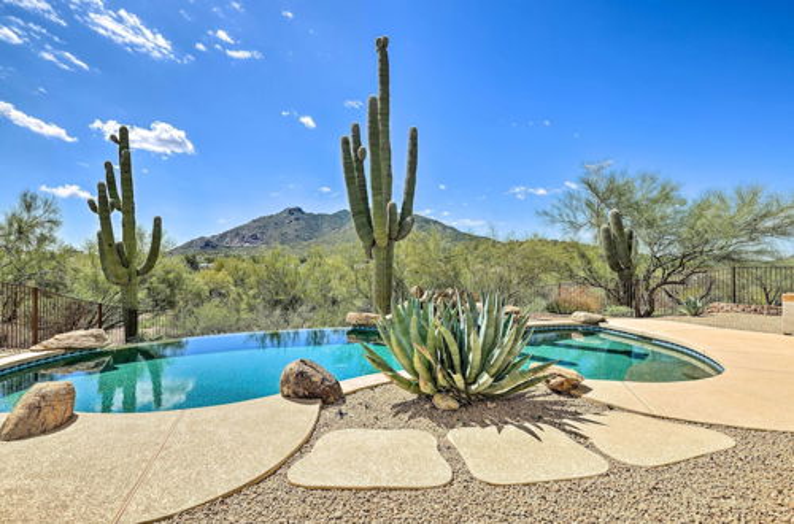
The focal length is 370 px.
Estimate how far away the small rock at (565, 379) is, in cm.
343.4
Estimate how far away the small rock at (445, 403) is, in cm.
297.7
